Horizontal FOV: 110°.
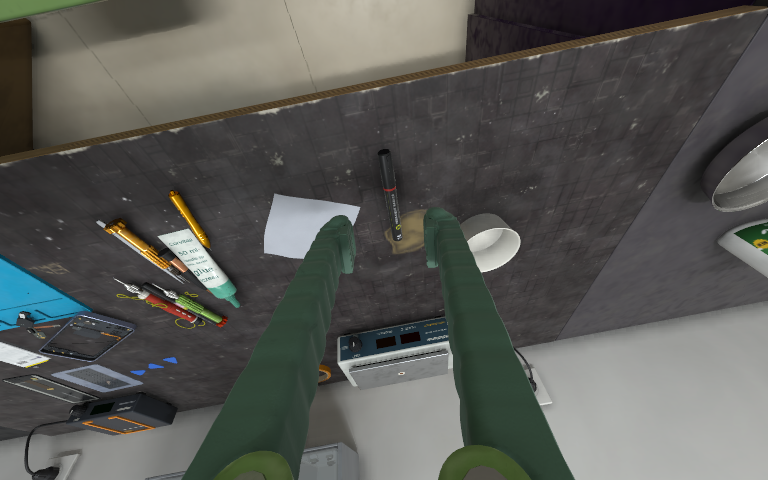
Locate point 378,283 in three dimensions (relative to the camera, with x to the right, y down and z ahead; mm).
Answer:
(-10, 77, 477)

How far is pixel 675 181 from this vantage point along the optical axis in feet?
1.30

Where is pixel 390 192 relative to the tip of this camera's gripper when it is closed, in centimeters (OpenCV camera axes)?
(0.4, -5.5, 9.7)

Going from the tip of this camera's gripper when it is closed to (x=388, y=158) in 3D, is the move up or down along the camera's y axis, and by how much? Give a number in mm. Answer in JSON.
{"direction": "up", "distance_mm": 86}

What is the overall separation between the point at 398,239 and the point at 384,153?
132 mm

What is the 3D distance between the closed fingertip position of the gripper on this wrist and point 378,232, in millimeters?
161

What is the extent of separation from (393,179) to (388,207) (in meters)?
0.04

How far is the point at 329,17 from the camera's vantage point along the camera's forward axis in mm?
819

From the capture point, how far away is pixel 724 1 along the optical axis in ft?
0.96

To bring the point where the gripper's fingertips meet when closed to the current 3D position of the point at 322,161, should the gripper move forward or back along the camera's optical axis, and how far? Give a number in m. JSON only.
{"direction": "forward", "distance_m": 0.075}

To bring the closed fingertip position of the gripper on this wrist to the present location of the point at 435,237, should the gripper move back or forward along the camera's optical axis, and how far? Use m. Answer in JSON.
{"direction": "back", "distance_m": 0.039}

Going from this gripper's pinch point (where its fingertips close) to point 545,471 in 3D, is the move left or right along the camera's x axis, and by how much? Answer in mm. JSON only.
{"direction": "right", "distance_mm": 28}

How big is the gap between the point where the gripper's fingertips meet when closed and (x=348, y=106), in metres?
0.14

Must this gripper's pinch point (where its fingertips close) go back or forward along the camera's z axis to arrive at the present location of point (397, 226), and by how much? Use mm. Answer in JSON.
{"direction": "forward", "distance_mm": 137}

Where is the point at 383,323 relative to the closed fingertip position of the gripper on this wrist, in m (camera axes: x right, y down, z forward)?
(-0.005, 0.181, 0.340)

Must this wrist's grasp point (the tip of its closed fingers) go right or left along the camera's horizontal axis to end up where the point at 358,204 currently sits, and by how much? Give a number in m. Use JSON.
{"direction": "left", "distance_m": 0.038}

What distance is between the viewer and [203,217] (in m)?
0.34

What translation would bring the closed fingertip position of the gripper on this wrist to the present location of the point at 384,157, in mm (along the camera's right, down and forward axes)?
(-4, -88, 65)

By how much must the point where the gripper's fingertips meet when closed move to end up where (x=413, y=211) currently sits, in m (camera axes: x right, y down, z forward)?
(0.037, -0.036, 0.141)

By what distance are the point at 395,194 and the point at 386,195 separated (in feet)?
0.04
